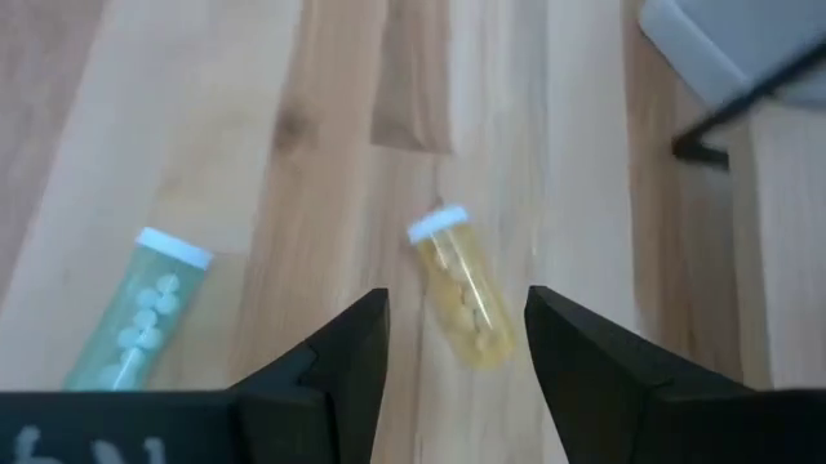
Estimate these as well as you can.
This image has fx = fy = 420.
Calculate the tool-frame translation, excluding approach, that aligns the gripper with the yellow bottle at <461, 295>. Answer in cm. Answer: Right: 0.9 cm, then down: 3.5 cm
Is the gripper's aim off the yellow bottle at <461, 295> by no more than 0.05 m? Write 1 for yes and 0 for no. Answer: 1
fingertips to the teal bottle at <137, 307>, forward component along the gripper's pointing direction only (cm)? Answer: 3.9 cm
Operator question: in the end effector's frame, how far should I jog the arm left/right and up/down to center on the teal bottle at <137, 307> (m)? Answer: Left: 0.115 m, then down: 0.025 m
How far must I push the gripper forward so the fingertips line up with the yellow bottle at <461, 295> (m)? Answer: 0.068 m
